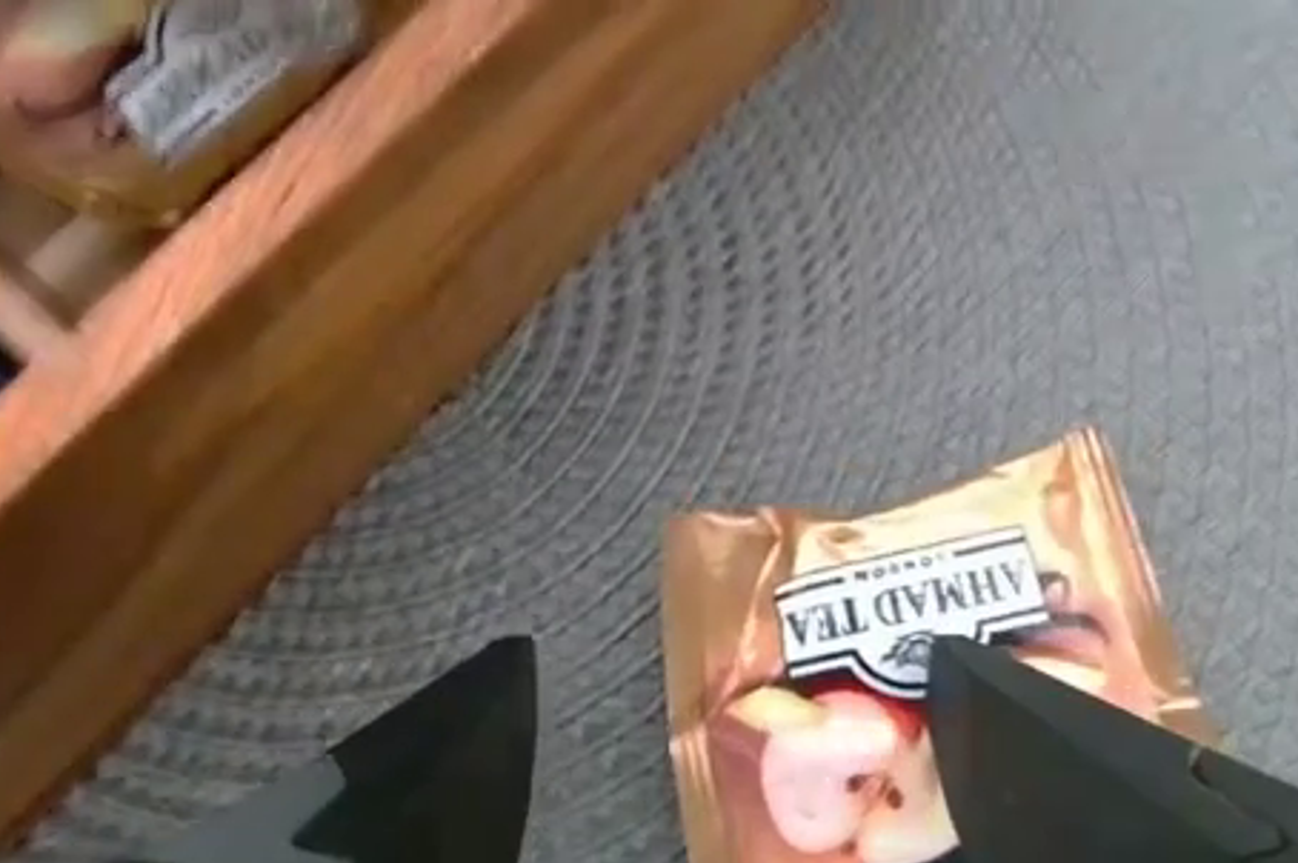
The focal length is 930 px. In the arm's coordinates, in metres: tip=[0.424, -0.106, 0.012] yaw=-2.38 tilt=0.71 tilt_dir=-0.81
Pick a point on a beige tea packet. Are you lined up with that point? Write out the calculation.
Beige tea packet: pixel (933, 644)
Where the gripper would land if lowered straight down: (735, 692)
Error right in the image: about 0.020 m
Error up in the image: about 0.003 m
Image right, in the arm's axes = (cos(yaw), sin(yaw)) = (cos(-2.38), sin(-2.38)) = (-0.724, -0.690)
Image up, in the arm's axes = (-sin(yaw), cos(yaw)) = (0.690, -0.724)
Move = error right * image right + error up * image up = 0.020 * (-0.724, -0.690) + 0.003 * (0.690, -0.724) = (-0.012, -0.016) m
Goal = tip + move = (0.424, -0.106) + (-0.012, -0.016) = (0.412, -0.122) m
Length of the move = sqrt((-0.012)^2 + (-0.016)^2) = 0.02000 m
Lined up (within 0.02 m)? 0.02000 >= 0.02, so no
